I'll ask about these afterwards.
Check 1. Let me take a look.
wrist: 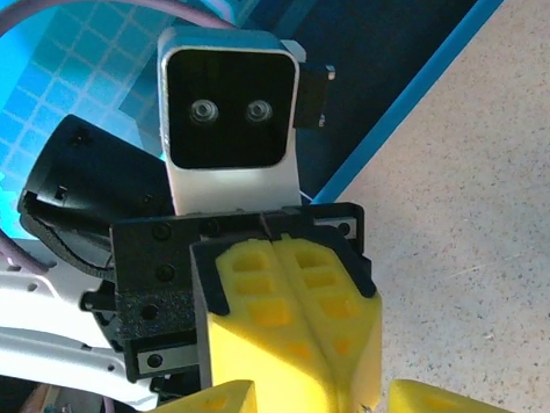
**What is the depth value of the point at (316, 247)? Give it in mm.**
149 mm

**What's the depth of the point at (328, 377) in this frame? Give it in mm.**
102 mm

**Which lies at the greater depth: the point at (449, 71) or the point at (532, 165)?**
the point at (449, 71)

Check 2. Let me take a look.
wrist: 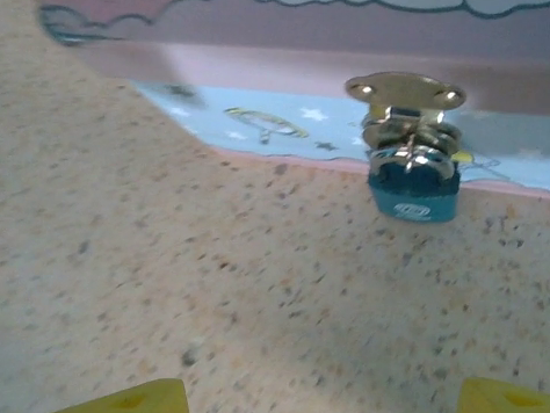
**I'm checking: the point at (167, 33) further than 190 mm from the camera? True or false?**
false

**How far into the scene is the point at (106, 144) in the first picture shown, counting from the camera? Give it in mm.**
237 mm

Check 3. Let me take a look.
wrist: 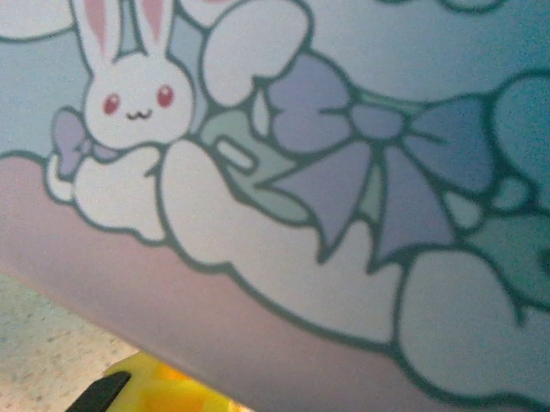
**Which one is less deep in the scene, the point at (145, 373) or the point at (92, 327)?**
the point at (145, 373)

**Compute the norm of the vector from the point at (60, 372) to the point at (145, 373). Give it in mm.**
149 mm

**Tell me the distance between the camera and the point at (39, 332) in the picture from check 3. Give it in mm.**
175 mm

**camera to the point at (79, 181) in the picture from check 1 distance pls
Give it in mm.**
224 mm

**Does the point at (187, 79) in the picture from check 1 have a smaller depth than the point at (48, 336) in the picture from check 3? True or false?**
true

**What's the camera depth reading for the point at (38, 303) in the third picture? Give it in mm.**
173 mm

